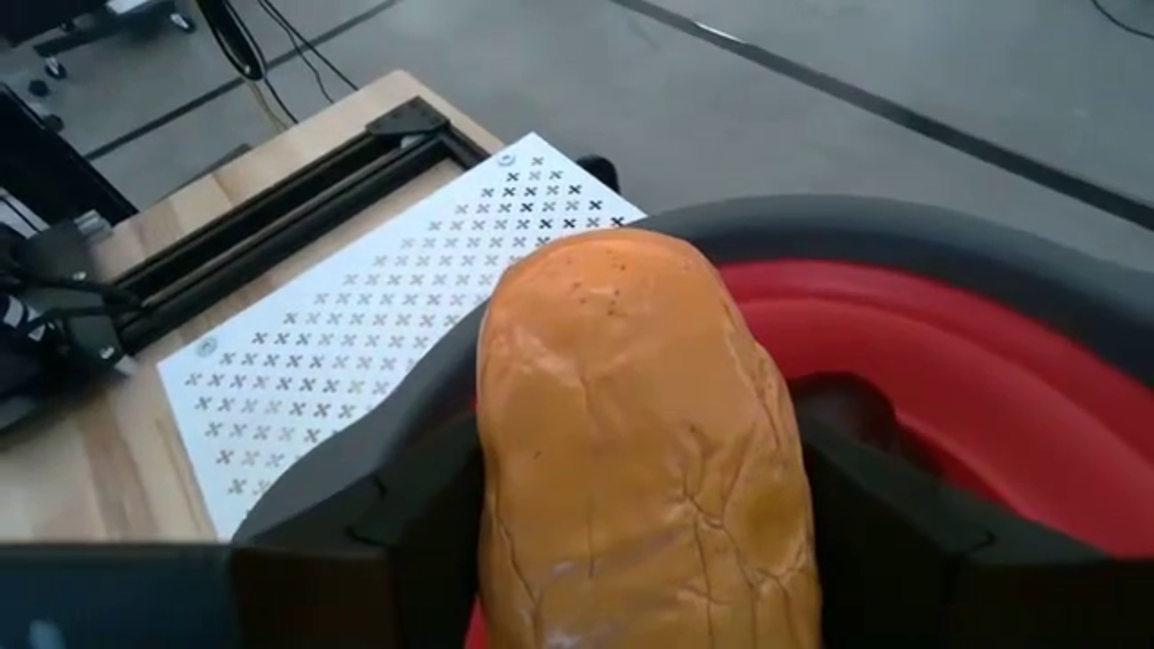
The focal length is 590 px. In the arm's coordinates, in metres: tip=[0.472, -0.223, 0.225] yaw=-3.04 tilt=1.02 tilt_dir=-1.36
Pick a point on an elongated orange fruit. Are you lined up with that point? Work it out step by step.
Elongated orange fruit: at (630, 449)
Spot straight below the gripper: (634, 427)
Gap right in the image ≈ 0.001 m
Gap up in the image ≈ -0.017 m
Image right, in the arm's axes = (cos(yaw), sin(yaw)) = (cos(-3.04), sin(-3.04)) = (-0.995, -0.101)
Image up, in the arm's axes = (-sin(yaw), cos(yaw)) = (0.101, -0.995)
Move = gap right × image right + gap up × image up = 0.001 × (-0.995, -0.101) + (-0.017) × (0.101, -0.995) = (-0.003, 0.017) m
Target = tip + move = (0.472, -0.223) + (-0.003, 0.017) = (0.469, -0.206) m
Length of the move = √((-0.003)² + 0.017²) = 0.017 m
Lined up (within 0.02 m)? 0.017 < 0.02, so yes
